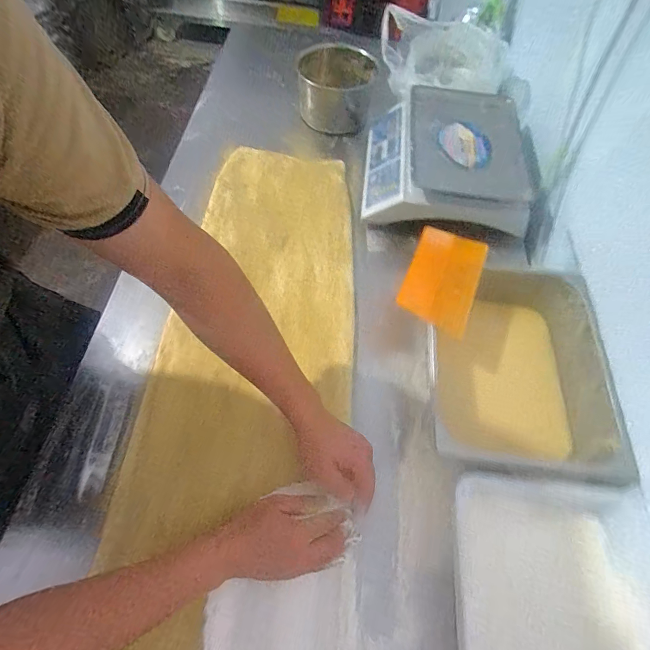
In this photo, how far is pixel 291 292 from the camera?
66.8 cm

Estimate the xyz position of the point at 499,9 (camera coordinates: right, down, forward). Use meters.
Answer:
(0.452, -0.818, 0.936)

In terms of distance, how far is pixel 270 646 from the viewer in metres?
0.431

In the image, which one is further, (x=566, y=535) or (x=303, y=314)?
(x=303, y=314)

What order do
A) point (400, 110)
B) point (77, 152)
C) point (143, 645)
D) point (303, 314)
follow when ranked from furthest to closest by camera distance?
1. point (400, 110)
2. point (303, 314)
3. point (143, 645)
4. point (77, 152)

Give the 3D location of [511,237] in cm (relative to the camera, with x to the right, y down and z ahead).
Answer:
(37.3, -17.6, 72.2)

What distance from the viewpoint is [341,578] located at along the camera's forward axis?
1.556ft

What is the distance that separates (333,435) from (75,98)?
0.426 metres

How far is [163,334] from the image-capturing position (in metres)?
0.638

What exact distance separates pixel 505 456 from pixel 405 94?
83.9 cm

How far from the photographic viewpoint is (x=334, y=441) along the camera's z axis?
1.577ft

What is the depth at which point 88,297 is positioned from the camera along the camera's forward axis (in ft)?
2.469

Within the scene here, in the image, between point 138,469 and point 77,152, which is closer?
point 77,152

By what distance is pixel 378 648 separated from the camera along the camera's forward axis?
1.456 ft

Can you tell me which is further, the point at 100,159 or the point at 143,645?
the point at 143,645

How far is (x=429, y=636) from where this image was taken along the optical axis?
450 mm

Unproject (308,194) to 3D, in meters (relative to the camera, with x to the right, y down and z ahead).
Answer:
(-0.038, -0.291, 0.806)

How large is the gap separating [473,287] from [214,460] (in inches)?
18.95

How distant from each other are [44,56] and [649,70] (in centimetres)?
88.5

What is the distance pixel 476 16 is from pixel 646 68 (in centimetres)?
56.7

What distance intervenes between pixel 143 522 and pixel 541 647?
0.513 metres

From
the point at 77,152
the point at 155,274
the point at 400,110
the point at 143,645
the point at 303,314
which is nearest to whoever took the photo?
the point at 77,152

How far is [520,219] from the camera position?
2.289ft
